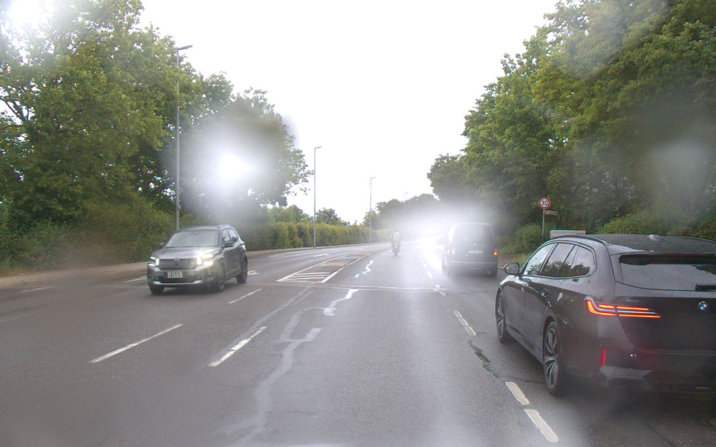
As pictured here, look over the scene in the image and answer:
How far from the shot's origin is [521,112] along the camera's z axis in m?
36.3

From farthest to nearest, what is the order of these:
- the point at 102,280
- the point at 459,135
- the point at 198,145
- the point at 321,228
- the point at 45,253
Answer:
the point at 321,228
the point at 459,135
the point at 198,145
the point at 45,253
the point at 102,280

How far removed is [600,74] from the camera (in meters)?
17.4

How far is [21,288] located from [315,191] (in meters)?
51.0

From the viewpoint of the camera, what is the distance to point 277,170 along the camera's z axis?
165 ft

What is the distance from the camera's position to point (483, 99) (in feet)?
151

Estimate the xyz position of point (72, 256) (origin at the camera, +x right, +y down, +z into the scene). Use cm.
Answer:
(-1102, 120, 2507)

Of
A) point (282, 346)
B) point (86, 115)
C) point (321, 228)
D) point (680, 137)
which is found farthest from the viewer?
point (321, 228)

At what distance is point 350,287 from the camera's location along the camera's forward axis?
17375 mm

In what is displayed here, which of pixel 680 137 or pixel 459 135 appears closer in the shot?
pixel 680 137

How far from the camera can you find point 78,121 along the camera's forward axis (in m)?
25.4

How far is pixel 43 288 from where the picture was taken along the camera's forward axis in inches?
730

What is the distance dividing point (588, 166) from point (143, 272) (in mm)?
22667

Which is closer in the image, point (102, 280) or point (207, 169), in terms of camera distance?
point (102, 280)

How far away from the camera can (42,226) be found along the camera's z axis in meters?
24.2

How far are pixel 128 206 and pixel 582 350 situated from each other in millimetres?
28676

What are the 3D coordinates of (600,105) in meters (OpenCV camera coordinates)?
(6.55, -3.05, 17.68)

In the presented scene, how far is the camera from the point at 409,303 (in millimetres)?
13858

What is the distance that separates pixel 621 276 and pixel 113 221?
25.4 meters

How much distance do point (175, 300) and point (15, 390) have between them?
9257 millimetres

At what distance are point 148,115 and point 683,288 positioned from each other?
29.2 metres

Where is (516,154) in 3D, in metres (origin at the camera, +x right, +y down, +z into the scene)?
(8.66, -3.60, 35.58)

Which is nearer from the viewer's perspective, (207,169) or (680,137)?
(680,137)
